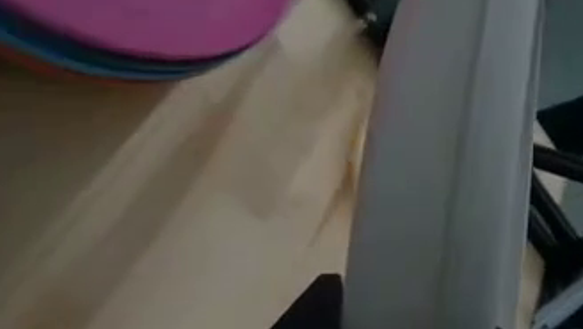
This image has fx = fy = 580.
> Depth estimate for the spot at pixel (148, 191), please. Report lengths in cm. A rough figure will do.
~41 centimeters
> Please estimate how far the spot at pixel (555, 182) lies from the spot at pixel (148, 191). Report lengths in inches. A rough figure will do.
~24 inches
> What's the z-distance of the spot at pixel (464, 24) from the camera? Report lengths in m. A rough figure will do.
~0.08 meters
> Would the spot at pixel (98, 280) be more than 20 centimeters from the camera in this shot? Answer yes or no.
yes
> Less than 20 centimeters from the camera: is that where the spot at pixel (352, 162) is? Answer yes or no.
no
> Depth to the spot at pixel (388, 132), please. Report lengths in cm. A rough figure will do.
~8 centimeters
